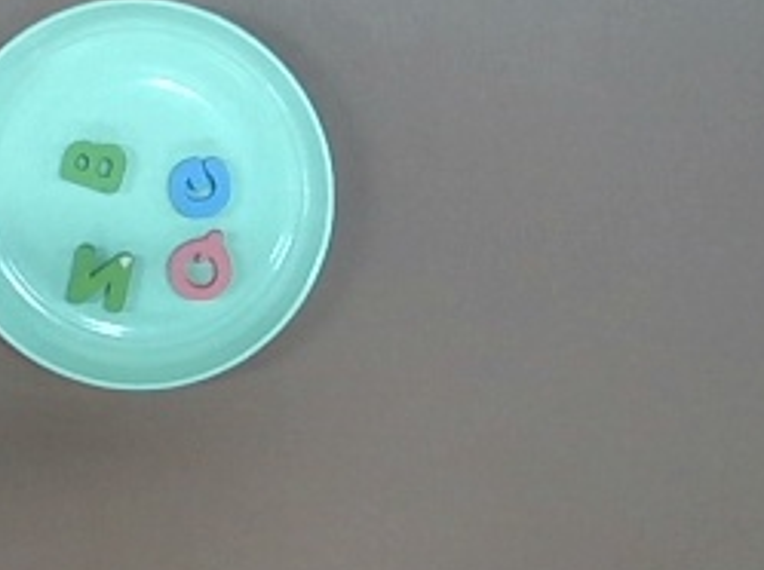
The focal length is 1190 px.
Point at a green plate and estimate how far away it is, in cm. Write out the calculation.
Position in the image: (136, 160)
Endpoints: (136, 1), (136, 387)
Size in pixels = 387 - 1 = 386 px
Physical size ≈ 19.6 cm
Depth = focal length · physical size / size in pixels = 1190 · 19.6 / 386 = 60.4 cm
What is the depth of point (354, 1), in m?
0.599
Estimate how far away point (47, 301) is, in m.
0.624
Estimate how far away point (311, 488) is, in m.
0.647
